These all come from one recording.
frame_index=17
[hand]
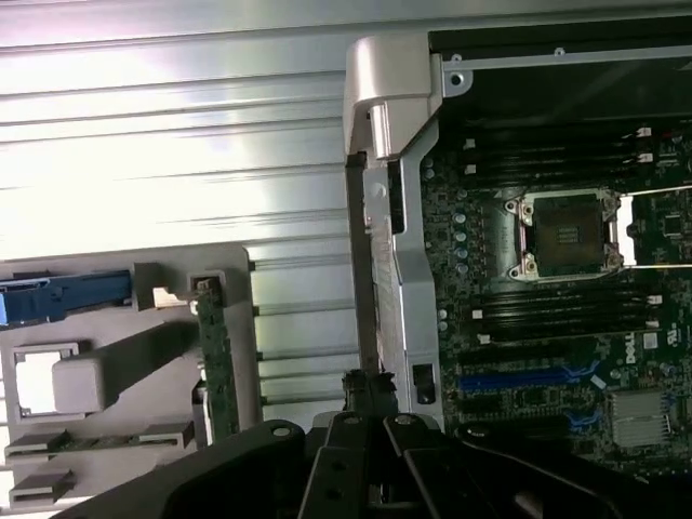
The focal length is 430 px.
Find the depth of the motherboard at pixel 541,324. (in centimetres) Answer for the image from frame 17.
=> 35.6 centimeters
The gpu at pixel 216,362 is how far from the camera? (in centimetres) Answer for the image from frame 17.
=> 30.4 centimeters
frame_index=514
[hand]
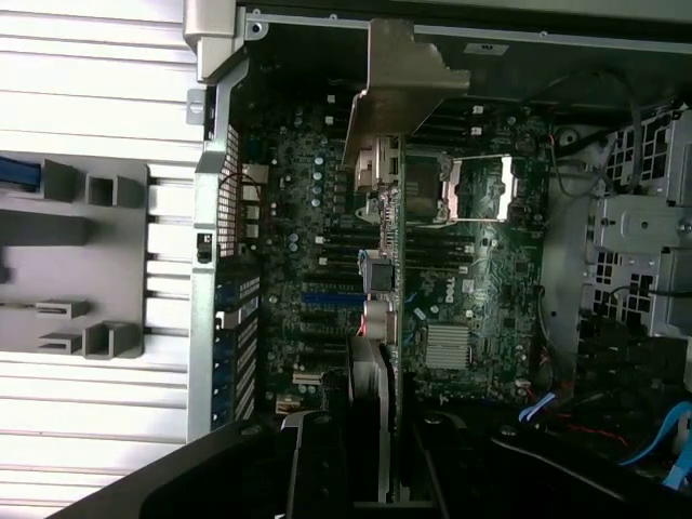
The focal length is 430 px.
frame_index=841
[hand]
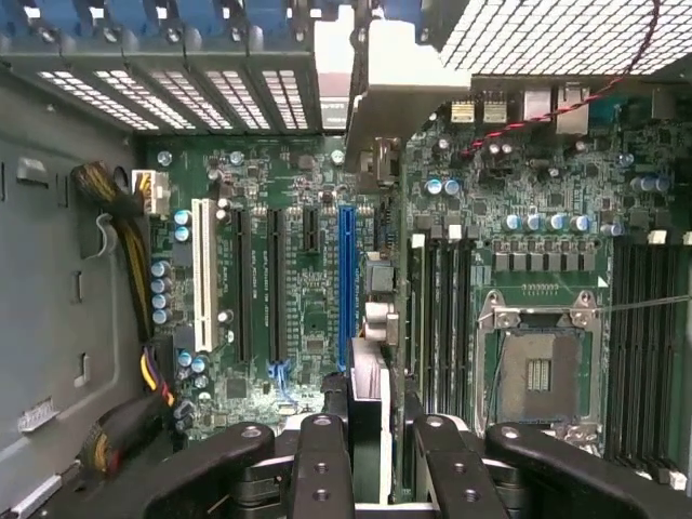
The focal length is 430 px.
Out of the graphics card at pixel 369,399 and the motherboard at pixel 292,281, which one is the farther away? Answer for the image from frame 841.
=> the motherboard
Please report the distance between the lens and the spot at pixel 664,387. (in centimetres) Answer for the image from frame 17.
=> 36.0 centimeters
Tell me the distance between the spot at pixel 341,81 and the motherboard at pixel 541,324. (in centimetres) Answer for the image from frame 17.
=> 26.7 centimeters
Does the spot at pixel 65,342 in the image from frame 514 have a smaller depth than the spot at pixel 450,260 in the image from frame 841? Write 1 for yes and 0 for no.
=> 0
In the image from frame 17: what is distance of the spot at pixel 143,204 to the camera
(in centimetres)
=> 36.8 centimeters
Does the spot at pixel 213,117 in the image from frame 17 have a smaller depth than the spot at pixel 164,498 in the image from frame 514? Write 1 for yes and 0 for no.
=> 0
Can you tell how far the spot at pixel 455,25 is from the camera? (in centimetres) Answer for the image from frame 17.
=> 35.9 centimeters
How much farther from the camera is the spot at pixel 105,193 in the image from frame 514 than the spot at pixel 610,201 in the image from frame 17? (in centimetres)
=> 6.6 centimeters
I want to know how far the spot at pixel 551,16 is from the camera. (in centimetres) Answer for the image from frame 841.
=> 15.2 centimeters
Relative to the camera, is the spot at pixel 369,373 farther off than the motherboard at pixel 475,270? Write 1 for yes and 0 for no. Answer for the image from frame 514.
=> 0
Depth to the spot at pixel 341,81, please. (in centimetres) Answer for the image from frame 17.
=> 36.2 centimeters
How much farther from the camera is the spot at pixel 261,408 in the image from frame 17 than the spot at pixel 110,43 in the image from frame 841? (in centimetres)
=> 23.7 centimeters
